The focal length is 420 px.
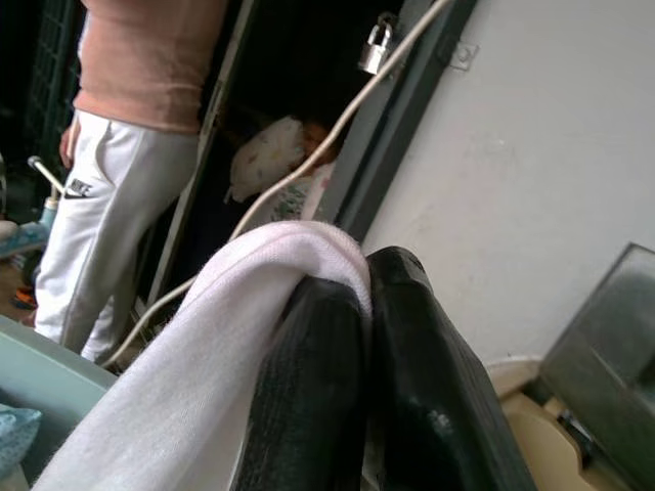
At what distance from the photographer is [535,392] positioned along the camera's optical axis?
13.68 inches

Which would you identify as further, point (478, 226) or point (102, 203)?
point (102, 203)

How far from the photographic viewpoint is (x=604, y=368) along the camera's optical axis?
0.31 metres

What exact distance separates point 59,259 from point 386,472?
1060 millimetres

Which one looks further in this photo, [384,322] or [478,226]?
[478,226]

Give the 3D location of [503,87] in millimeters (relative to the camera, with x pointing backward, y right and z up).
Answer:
(-565, 240, 213)

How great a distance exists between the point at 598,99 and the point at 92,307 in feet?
3.60

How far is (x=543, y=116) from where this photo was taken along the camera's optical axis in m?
0.53

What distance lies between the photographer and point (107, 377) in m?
0.44

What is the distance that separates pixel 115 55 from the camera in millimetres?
837

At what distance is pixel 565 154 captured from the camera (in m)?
0.51

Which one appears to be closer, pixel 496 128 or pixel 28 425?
pixel 28 425

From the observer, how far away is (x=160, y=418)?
7.1 centimetres

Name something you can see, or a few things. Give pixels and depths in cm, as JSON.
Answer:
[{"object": "white cloth", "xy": [204, 378], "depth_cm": 7.2}]

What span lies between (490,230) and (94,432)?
57.6 centimetres

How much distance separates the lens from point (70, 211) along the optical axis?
895 millimetres

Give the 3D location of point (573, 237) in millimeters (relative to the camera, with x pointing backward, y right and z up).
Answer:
(-502, 299, 5)
